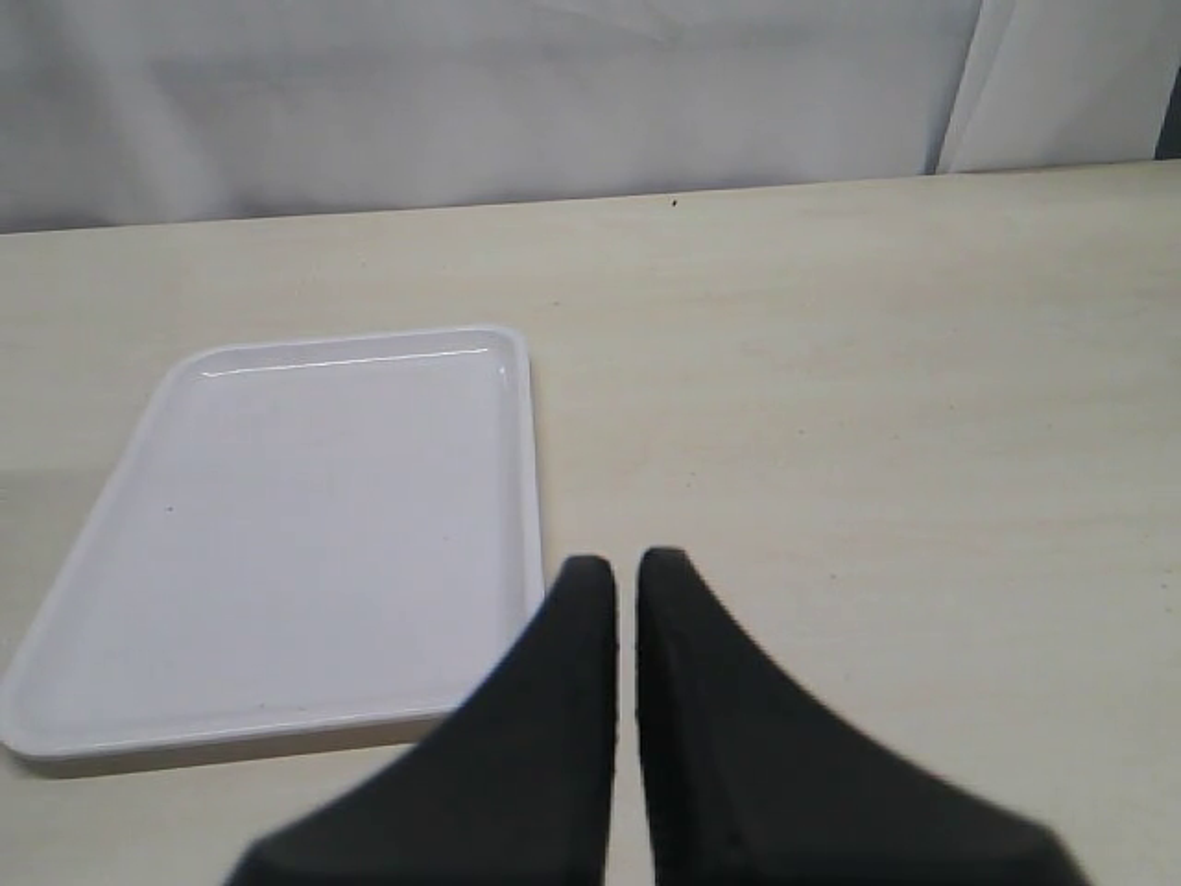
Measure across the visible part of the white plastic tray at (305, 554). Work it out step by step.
True size ≈ 19.6 cm
Edge pixels: (67, 559), (538, 520)
Apparent size = √((538 − 67)² + (559 − 520)²) = 473 px
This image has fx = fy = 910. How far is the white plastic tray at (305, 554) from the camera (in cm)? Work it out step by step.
Depth = focal length × true size / apparent size = 910 × 19.6 / 473 = 37.7 cm
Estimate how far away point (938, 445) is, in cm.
42.9
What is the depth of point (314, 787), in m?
0.306
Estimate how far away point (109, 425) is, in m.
0.474
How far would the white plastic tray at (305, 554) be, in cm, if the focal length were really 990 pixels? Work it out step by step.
Depth = focal length × true size / apparent size = 990 × 19.6 / 473 = 41.0 cm
